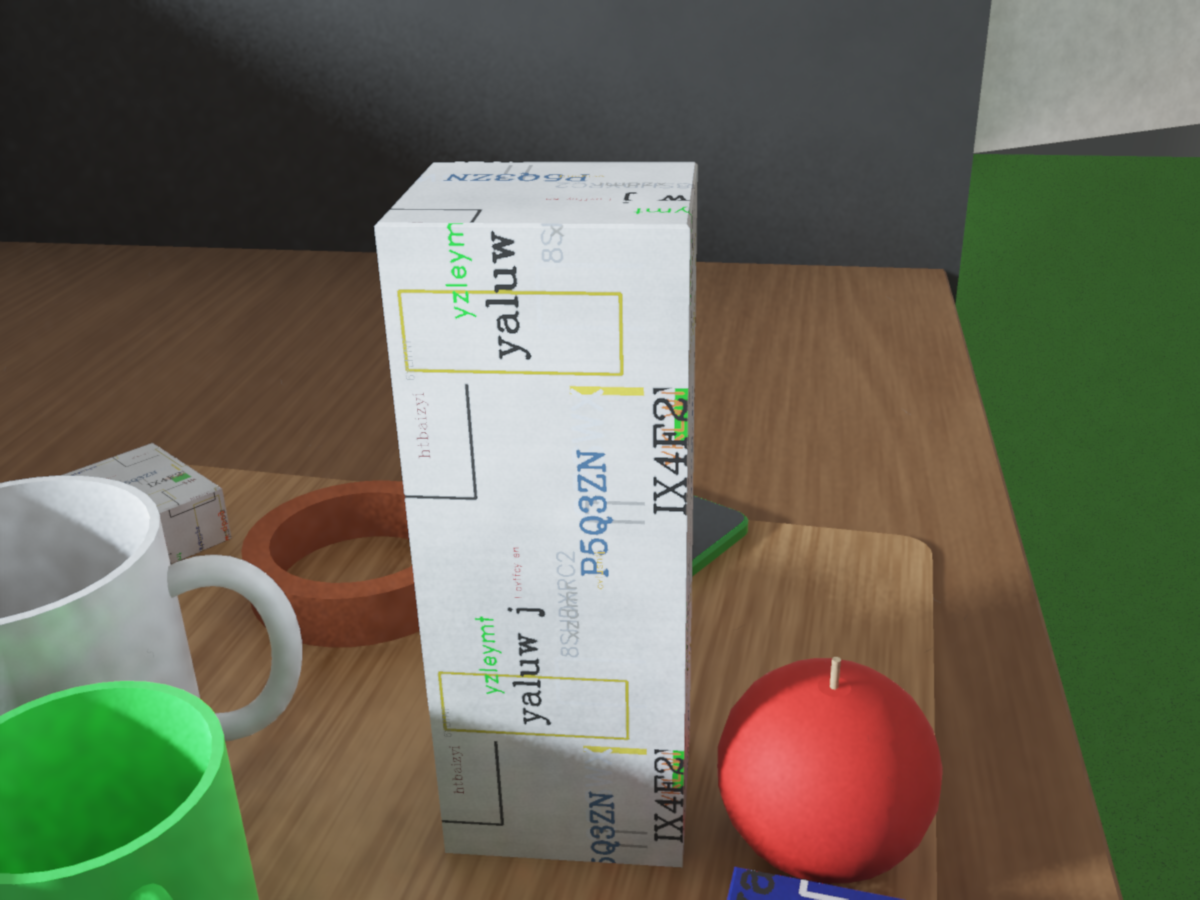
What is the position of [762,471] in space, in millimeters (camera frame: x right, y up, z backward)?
(85, -11, -622)

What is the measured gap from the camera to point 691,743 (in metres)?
0.433

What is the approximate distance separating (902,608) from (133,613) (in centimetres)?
30.7

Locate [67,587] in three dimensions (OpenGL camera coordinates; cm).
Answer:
(-18.7, -4.8, -42.0)

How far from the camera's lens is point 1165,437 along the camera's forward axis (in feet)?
7.949

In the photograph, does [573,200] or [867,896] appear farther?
[867,896]

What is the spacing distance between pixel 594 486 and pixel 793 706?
0.096 meters

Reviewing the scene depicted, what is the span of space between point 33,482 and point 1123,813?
1465mm

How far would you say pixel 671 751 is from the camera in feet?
1.178

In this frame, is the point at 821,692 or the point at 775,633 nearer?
the point at 821,692

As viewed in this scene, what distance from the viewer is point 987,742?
1.424ft

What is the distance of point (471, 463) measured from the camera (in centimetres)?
32.1

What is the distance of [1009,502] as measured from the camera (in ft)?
1.934

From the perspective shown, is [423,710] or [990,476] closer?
[423,710]

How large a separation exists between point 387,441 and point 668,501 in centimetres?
37.1

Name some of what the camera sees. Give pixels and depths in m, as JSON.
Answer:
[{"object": "box", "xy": [550, 495], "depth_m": 0.323}]

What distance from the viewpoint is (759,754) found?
1.156ft

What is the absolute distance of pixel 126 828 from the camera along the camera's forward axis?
1.167ft
